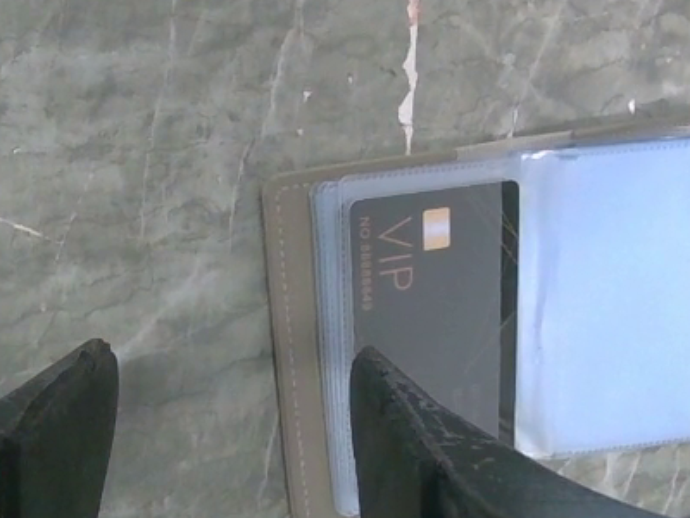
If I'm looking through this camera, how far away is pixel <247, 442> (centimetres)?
About 20.1 centimetres
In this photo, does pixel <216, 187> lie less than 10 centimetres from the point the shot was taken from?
Nope
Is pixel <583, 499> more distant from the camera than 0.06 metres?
Yep
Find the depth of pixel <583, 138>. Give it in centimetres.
About 23.5 centimetres
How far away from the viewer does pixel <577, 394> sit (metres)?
About 0.238 metres
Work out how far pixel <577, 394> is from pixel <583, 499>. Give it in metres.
About 0.167 metres
